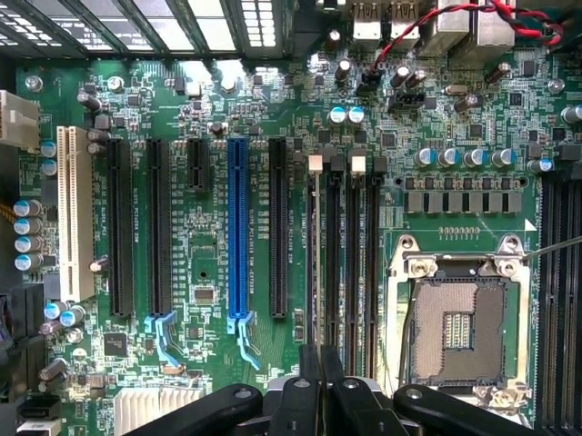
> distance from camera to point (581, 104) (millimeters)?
181 mm.
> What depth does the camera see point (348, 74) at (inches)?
7.3 in.
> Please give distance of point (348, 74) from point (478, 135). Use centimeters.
7.6 cm.
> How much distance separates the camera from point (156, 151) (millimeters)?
179 mm.
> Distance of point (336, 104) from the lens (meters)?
0.186 m.
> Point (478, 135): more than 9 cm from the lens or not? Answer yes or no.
Yes.
